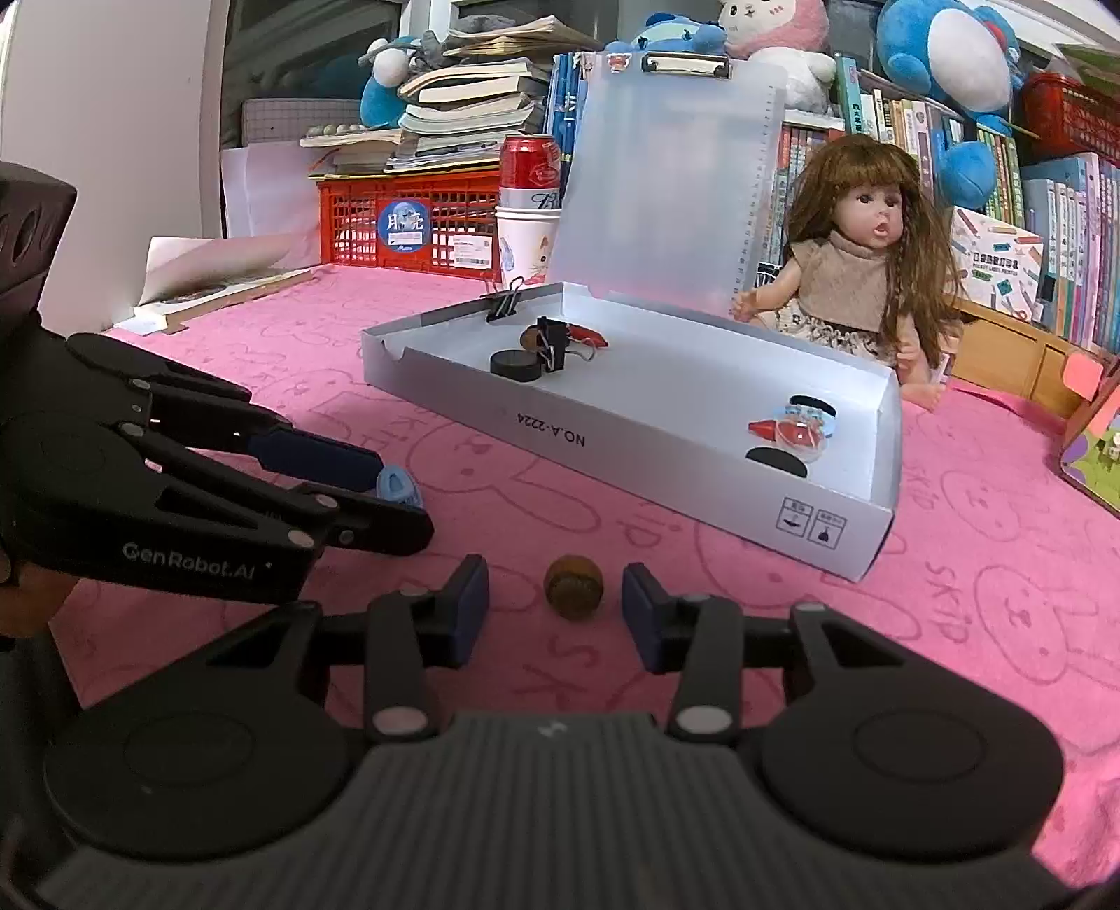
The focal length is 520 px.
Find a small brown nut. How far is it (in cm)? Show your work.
Position in the image: (575, 586)
Edges: (545, 574), (602, 600)
Span in the image = sqrt((602 - 545)^2 + (600 - 574)^2) = 63 px
Actual span ≈ 2.0 cm
Distance = focal length * actual span / span in the image = 520 * 2.0 / 63 = 16.5 cm
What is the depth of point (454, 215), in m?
0.625
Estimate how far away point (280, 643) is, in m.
0.076
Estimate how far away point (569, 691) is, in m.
0.139
